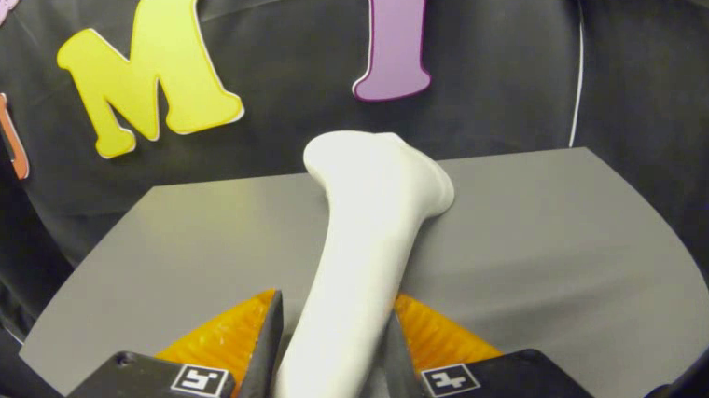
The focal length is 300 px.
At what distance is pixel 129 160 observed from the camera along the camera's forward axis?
46.7 centimetres

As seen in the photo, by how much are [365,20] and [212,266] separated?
42.4 cm

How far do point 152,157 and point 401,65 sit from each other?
19.25 inches

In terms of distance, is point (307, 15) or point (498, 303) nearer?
point (498, 303)

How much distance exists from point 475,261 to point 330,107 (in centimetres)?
38.8

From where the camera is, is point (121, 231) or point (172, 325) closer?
point (172, 325)

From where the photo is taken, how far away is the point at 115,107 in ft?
1.28

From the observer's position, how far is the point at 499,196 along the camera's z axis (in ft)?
0.73

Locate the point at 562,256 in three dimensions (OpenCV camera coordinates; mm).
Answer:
(133, 45, 155)

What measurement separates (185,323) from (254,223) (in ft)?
0.36

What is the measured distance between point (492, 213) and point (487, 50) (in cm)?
35.6

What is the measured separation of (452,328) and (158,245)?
0.23m

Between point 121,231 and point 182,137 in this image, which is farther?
point 182,137

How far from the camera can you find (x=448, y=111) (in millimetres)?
484

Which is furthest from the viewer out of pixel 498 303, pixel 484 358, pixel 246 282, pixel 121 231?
pixel 121 231

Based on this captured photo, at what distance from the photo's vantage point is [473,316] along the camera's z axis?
0.14 meters

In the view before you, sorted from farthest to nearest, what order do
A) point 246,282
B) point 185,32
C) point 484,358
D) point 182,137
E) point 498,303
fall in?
point 182,137 → point 185,32 → point 246,282 → point 498,303 → point 484,358

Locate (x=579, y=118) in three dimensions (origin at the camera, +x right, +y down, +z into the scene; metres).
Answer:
(0.398, -0.147, 0.394)

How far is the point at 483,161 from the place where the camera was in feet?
0.89

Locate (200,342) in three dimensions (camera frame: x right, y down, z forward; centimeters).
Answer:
(-5.7, 6.5, 9.1)

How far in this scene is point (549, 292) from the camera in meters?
0.14

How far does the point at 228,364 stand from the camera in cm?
8.0

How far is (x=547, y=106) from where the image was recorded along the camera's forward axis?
0.42 m
